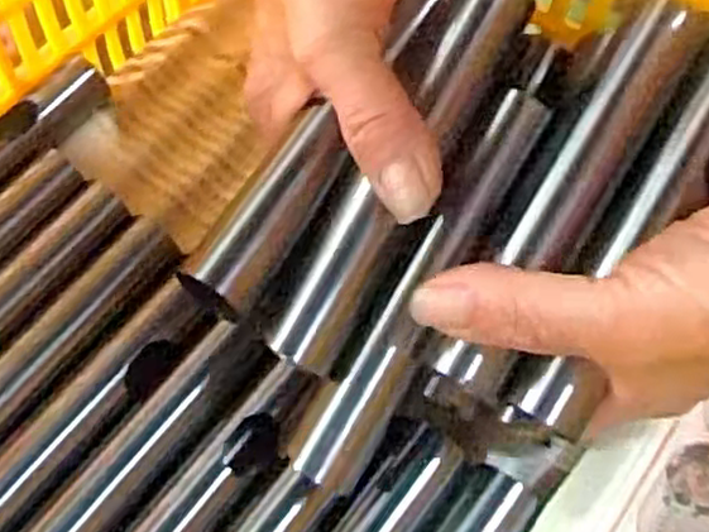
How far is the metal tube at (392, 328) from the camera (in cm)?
29.6
